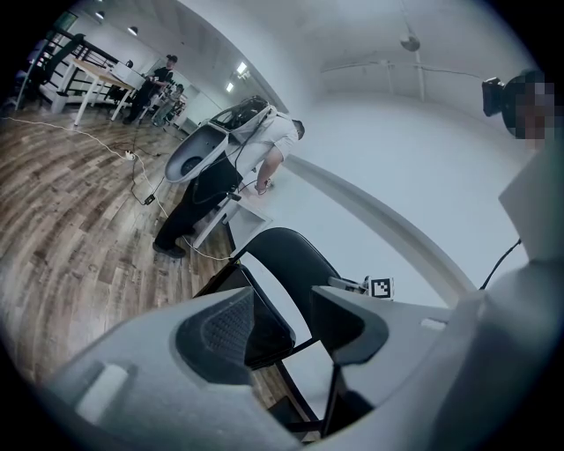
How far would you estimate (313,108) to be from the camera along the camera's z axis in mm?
1900

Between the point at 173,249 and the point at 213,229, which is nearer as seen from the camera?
the point at 173,249

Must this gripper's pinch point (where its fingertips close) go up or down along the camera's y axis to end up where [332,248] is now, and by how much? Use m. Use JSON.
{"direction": "down", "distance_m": 0.153}

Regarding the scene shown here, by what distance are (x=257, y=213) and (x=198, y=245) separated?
0.722 metres

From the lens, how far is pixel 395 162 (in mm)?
834

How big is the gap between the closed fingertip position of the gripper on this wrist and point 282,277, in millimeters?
368

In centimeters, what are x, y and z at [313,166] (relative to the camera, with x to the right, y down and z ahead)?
(35.4, -63.8, 140.5)

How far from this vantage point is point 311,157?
139.9 centimetres

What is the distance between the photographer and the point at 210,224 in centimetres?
120.2

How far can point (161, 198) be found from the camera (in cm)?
136.6

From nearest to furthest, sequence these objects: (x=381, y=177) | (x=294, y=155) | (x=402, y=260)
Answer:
(x=402, y=260), (x=381, y=177), (x=294, y=155)

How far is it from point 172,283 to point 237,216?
1.381 meters

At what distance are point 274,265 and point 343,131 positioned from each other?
5.418 feet

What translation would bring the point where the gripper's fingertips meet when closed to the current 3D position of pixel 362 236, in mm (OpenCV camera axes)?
(619, 47, 827)

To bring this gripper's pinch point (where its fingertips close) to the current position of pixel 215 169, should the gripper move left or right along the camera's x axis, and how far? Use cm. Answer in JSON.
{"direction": "left", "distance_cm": 42.7}

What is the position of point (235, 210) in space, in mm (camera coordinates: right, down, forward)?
(-758, -225, 2124)

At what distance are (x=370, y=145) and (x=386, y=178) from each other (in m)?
0.431

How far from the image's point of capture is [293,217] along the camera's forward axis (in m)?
1.405

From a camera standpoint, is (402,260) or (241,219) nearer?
(402,260)

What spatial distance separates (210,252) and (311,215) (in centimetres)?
120.4

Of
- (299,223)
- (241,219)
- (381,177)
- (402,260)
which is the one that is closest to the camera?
(402,260)

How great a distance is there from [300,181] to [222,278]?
1.380m

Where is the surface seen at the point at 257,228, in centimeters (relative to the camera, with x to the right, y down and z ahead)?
(-28.5, 5.9, 156.8)

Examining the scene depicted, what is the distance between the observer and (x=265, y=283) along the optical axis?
1268mm

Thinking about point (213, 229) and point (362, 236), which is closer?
point (362, 236)

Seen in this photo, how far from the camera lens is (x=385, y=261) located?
777mm

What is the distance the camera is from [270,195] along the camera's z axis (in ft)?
5.832
